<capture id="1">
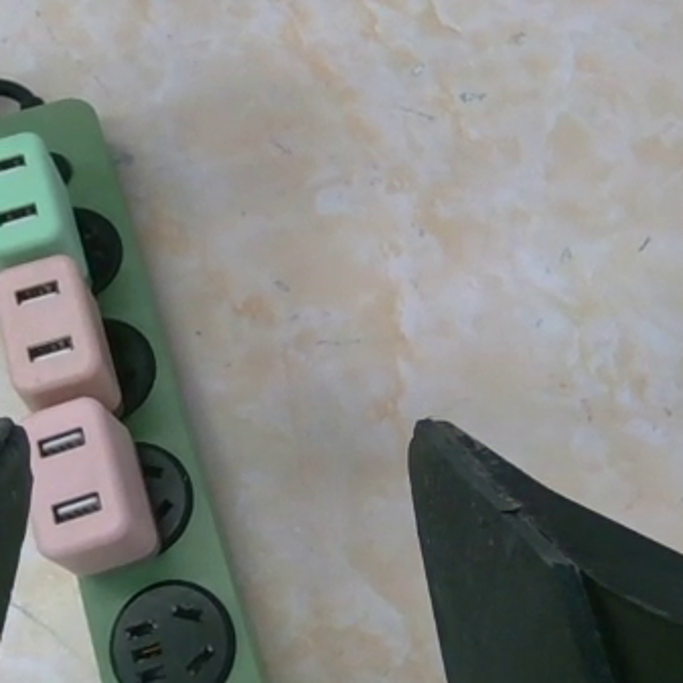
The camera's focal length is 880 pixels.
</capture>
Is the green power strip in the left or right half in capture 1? left
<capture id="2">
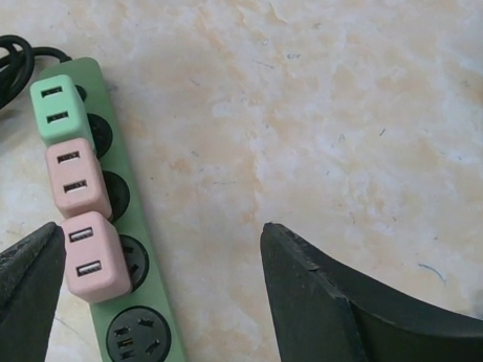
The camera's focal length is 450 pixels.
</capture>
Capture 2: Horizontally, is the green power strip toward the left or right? left
